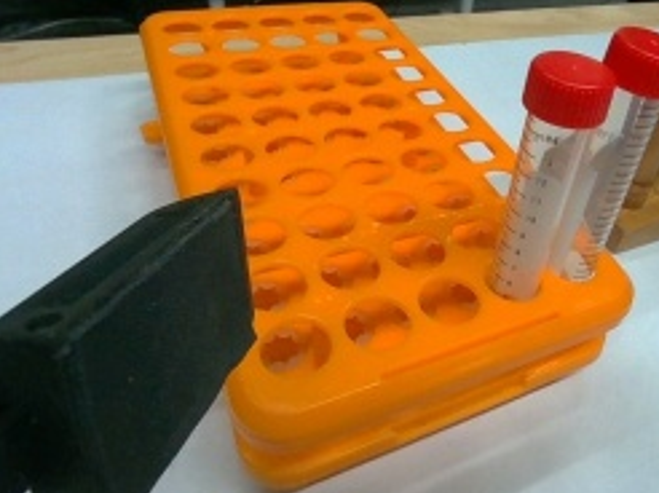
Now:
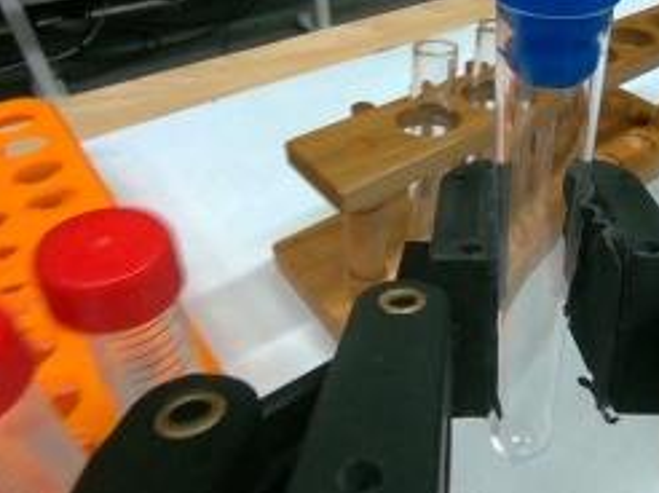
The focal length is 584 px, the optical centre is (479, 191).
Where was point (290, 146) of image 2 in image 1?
hidden
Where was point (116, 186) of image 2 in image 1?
hidden
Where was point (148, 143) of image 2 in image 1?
hidden
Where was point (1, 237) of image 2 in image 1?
[381, 89]
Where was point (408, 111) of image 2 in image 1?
out of view
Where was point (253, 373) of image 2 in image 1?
hidden
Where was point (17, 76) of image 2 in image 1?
hidden
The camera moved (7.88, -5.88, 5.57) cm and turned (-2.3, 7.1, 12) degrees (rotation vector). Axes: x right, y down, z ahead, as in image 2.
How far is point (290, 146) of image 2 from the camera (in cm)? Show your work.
Same point in image 1: hidden, so can't triangulate
Depth by eye ≈ 18.7 cm
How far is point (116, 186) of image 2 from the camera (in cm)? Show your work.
Same point in image 1: hidden, so can't triangulate
Depth by eye ≈ 29.5 cm
